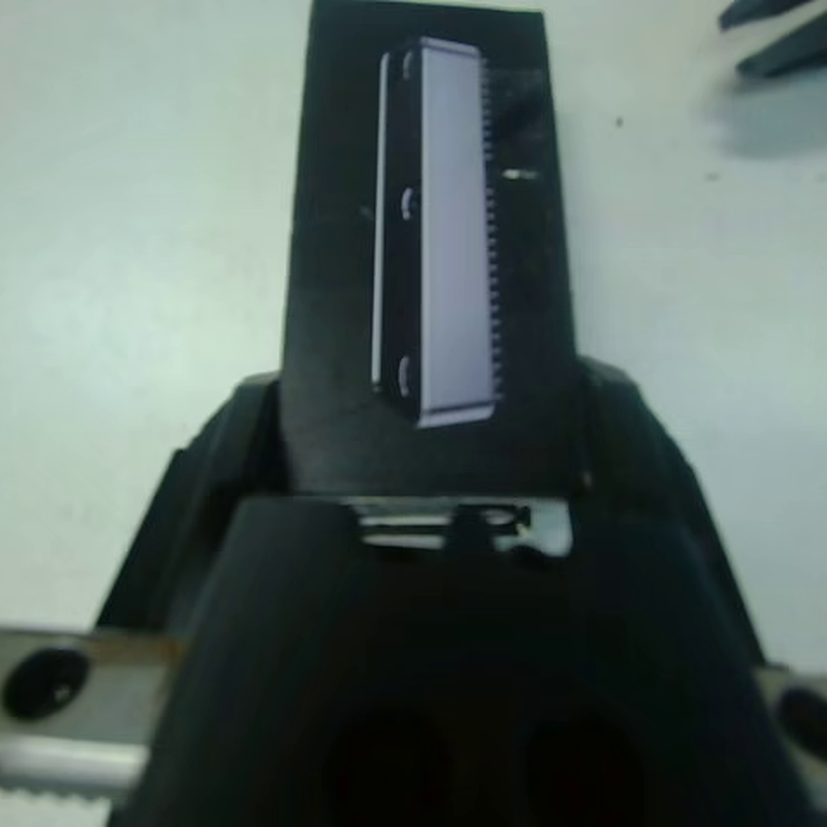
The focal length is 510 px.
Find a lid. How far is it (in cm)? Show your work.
Pixel: (426, 173)
Endpoints: (293, 250), (564, 250)
Size in the image = 564 - 293 = 271 px
Physical size ≈ 5.4 cm
Depth = focal length × physical size / size in the image = 510 × 5.4 / 271 = 10.2 cm
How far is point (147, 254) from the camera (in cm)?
13.2
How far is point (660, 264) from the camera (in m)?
0.144
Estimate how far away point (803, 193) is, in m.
0.150
